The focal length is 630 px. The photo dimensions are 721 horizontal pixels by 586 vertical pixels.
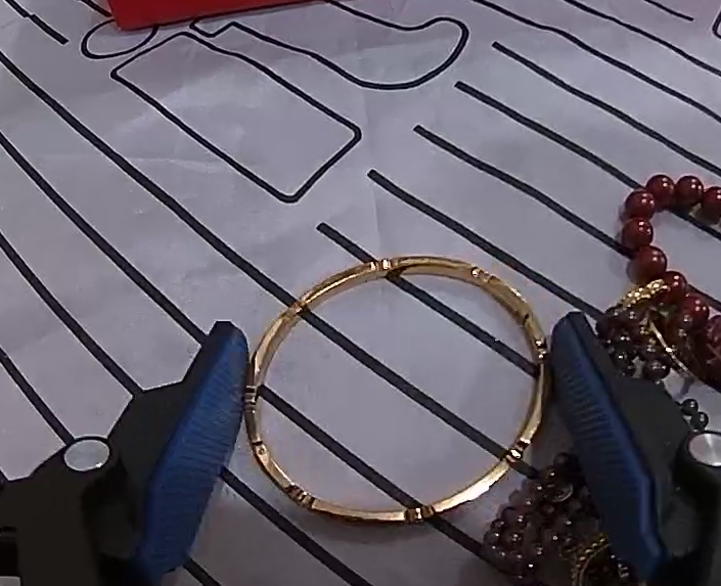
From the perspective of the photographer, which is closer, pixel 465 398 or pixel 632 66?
pixel 465 398

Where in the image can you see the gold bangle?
[396,389]

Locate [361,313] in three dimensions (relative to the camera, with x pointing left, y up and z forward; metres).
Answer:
(0.000, -0.004, 0.134)

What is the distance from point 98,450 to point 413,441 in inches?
2.41

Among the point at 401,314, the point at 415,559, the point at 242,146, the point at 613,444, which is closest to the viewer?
the point at 613,444

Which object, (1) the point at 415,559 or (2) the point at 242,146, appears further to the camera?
(2) the point at 242,146

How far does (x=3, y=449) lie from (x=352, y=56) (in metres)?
0.137

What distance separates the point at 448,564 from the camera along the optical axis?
109 mm

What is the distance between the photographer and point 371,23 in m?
0.174

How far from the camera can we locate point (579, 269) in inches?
5.30

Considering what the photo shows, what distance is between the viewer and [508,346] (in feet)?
0.422

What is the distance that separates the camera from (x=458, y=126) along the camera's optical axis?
0.155m

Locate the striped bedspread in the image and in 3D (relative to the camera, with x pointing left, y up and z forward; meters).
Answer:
(36, 217), at (0.085, 0.016, 0.148)

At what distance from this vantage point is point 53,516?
0.070 m

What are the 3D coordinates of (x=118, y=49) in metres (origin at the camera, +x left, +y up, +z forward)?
(0.077, 0.073, 0.176)

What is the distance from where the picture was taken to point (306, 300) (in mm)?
135

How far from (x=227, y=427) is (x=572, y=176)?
98 millimetres

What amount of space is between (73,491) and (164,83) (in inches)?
5.03

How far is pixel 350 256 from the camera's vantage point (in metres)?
0.140
